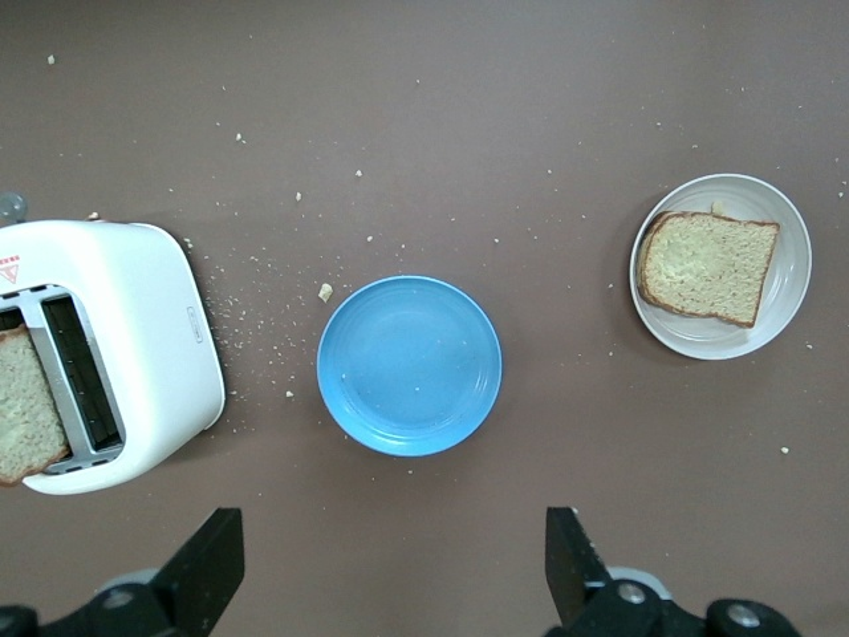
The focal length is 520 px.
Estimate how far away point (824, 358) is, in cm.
58.2
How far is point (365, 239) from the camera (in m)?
0.554
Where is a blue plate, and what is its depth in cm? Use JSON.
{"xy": [407, 348], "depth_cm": 56.5}
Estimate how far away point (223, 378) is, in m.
0.571
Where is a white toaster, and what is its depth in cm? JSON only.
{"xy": [104, 295], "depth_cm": 39.9}
